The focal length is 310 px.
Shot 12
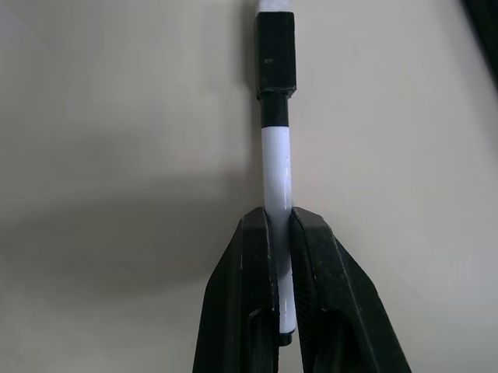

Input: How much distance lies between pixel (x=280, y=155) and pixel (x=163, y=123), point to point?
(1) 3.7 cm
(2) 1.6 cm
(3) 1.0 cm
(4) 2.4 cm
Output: 1
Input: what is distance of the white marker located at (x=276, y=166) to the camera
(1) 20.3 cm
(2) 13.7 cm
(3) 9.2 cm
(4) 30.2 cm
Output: 3
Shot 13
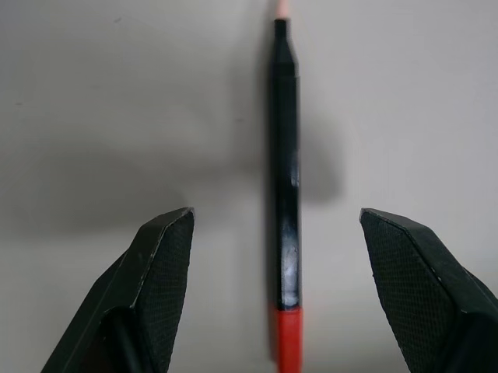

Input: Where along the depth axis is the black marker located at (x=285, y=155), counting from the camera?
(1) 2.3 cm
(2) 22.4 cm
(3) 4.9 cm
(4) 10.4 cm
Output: 4
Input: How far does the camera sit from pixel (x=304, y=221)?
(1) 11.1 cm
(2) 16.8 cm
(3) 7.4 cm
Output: 1
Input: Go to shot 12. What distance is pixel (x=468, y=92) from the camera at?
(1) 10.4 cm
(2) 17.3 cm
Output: 1
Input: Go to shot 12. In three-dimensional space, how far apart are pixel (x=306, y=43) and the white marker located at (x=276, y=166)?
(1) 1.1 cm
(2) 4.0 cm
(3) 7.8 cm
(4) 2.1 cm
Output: 2
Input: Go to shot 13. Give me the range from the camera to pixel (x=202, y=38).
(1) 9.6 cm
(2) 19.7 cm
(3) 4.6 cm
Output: 1
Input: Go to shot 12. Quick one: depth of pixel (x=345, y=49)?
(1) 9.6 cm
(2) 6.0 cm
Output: 1
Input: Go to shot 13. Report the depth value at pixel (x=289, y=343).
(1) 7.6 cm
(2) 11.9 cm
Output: 2
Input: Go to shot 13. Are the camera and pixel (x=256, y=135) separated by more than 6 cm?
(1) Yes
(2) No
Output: 1
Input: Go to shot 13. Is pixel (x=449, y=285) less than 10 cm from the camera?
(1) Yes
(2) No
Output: 1
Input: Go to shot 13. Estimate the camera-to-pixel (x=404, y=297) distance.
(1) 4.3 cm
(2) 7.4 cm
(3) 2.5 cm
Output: 2
